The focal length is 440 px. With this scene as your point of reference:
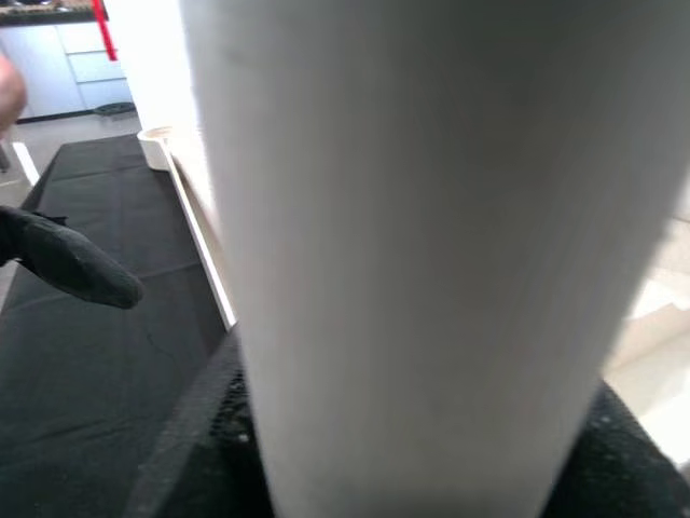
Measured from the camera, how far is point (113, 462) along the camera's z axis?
21.8 cm

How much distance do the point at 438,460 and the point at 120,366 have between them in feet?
0.865

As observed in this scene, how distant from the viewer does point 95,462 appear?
219 mm

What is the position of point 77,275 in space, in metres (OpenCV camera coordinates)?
(-0.119, 0.008, 0.195)

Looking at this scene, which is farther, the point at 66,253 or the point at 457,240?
the point at 66,253

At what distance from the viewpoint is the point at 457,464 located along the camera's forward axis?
61mm

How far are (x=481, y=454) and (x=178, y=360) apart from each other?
0.250m

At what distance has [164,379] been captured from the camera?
0.263 metres

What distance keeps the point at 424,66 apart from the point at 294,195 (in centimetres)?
1.8

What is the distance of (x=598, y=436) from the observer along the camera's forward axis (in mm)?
65

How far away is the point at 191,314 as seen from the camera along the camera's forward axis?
1.018ft

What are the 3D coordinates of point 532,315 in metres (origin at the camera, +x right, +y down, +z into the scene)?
(0.021, 0.007, 0.050)

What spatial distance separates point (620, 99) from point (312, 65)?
1.12 inches

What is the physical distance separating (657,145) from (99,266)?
0.677 feet

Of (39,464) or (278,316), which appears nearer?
(278,316)

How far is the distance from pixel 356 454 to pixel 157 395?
22.6cm

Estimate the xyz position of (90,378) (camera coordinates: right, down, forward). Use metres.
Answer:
(-0.154, 0.073, 0.266)

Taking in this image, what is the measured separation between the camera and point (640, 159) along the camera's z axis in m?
0.044

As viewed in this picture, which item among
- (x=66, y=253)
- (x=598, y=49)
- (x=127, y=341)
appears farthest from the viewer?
(x=127, y=341)

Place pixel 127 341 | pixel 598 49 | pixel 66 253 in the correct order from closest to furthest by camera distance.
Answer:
pixel 598 49 → pixel 66 253 → pixel 127 341

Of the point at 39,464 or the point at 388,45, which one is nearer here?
the point at 388,45

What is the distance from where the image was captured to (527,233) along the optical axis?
0.148 ft

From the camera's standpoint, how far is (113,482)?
0.209 meters
